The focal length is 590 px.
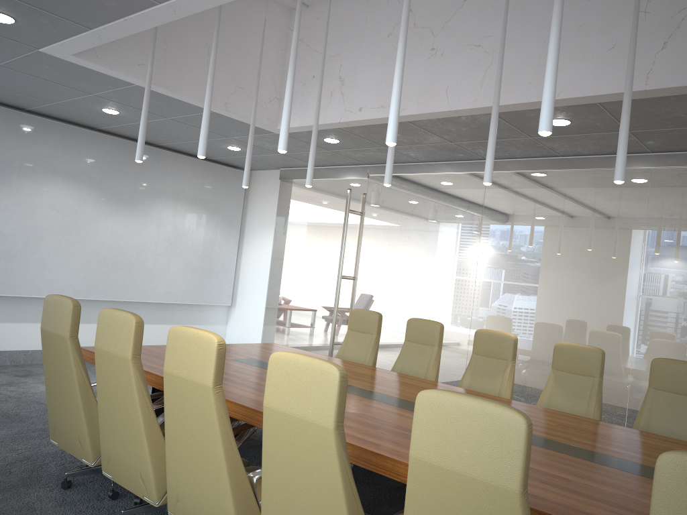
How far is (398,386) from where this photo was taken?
4.99 metres

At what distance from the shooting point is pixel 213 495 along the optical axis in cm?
311

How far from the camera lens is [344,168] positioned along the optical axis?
9.52 metres

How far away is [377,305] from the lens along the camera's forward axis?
29.1 ft

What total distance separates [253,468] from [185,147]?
6.70m

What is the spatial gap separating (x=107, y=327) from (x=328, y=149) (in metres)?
5.25

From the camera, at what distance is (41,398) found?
22.0 feet

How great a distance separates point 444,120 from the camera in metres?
6.23

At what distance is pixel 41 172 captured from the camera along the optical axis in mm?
8201

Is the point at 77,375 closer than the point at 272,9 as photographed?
Yes

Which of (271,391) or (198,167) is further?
(198,167)

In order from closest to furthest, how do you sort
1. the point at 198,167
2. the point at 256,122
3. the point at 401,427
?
1. the point at 401,427
2. the point at 256,122
3. the point at 198,167

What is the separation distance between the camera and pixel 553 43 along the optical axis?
10.2 feet

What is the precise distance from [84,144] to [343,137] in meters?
3.91

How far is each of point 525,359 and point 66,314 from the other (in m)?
5.35

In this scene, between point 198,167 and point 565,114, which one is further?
point 198,167

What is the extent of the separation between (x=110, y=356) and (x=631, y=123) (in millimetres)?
4946

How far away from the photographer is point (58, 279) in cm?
848

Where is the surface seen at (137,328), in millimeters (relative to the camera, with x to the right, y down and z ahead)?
(-1209, 415, 3488)

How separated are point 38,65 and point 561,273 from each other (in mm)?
6162

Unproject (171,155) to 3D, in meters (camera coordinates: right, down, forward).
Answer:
(-2.81, -1.67, 9.73)

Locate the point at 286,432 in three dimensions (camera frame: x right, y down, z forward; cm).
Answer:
(-25, 78, 263)

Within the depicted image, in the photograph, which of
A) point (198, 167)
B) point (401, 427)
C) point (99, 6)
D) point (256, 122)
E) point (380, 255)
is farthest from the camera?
point (198, 167)
